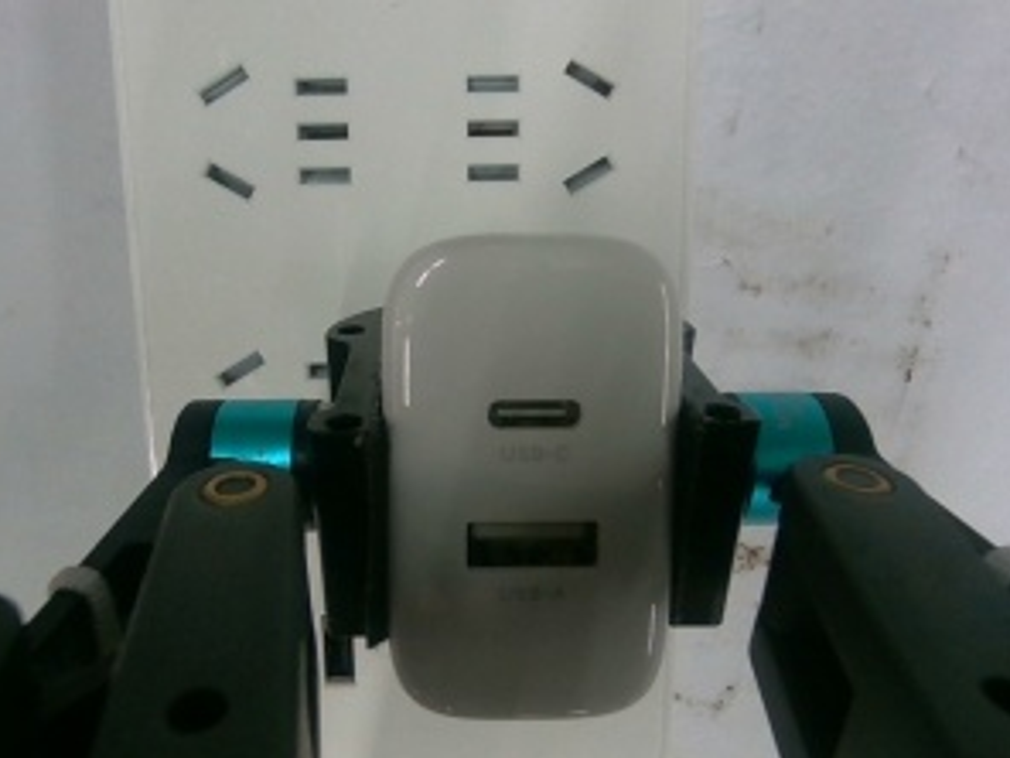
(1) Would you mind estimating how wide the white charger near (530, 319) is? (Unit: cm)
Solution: about 2.8cm
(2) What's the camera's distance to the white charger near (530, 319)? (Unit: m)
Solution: about 0.070m
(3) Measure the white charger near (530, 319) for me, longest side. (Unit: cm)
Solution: about 4.9cm
